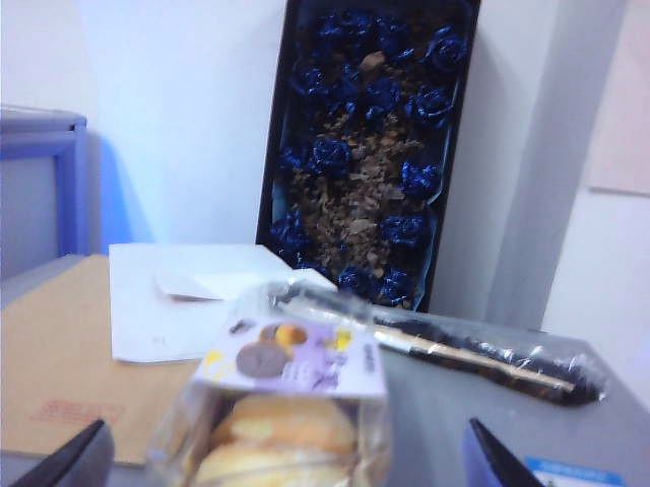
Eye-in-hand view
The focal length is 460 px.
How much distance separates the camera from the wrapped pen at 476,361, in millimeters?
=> 292
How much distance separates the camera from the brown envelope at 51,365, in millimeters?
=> 239
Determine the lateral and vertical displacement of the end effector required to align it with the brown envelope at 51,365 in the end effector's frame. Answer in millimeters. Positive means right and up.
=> (-138, -98)
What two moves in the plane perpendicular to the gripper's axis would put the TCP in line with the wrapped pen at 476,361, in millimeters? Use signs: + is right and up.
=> (+98, -135)
